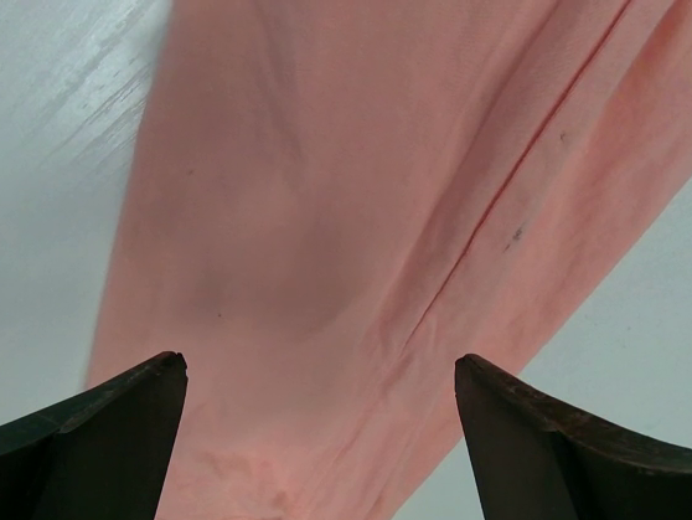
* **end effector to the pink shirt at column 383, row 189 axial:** 0.057 m
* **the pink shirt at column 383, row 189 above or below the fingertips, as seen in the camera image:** above
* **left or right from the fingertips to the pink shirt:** right
